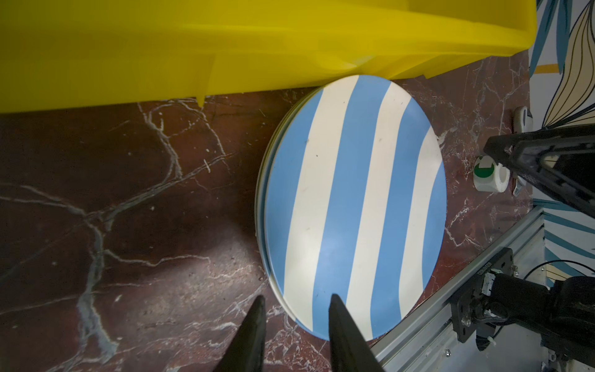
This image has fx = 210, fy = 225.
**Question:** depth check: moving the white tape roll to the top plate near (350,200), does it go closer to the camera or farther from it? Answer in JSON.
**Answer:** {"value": "closer"}

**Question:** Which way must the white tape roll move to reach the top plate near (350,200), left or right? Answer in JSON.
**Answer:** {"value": "left"}

